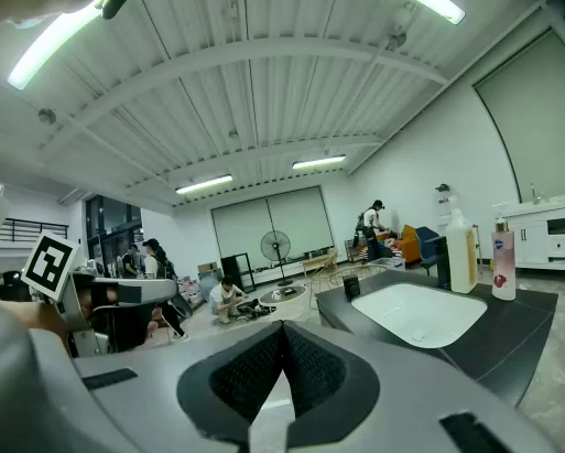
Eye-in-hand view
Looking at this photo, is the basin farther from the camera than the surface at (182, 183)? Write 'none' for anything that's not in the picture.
No.
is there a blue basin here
No.
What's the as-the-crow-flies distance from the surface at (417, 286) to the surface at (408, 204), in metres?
I get 3.38 meters.
